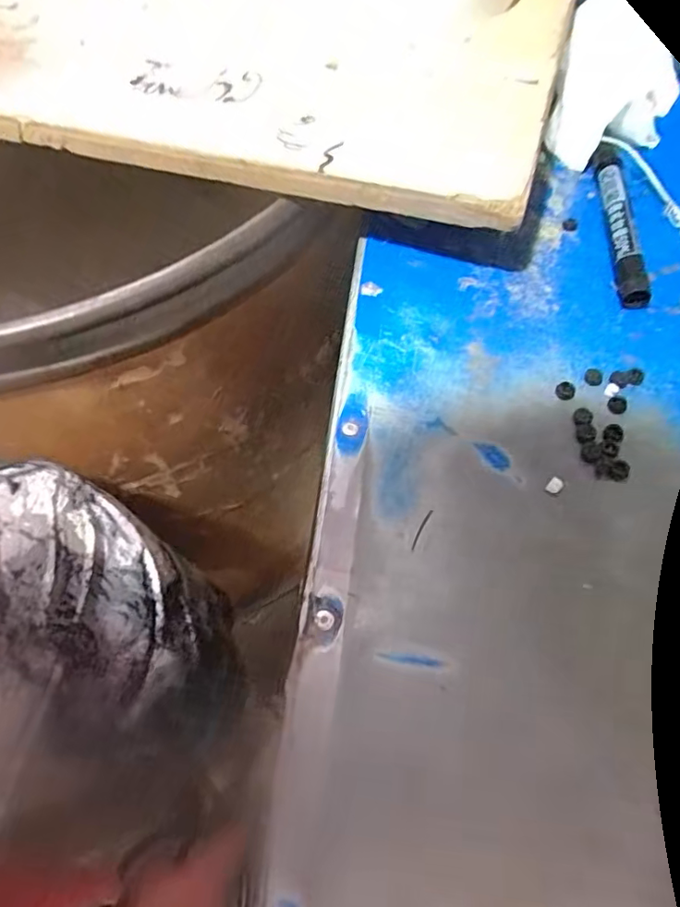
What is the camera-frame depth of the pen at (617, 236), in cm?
30.8
